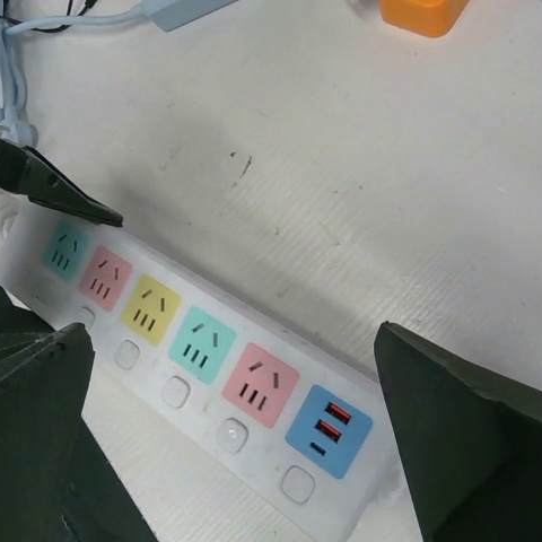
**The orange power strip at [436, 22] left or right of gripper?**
right

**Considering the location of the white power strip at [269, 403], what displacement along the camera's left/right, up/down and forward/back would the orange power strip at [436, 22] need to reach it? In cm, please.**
10.1 centimeters left; 21.6 centimeters down; 3.3 centimeters back

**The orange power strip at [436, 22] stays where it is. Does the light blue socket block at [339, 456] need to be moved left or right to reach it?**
right

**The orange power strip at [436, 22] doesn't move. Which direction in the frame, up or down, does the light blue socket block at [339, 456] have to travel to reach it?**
up

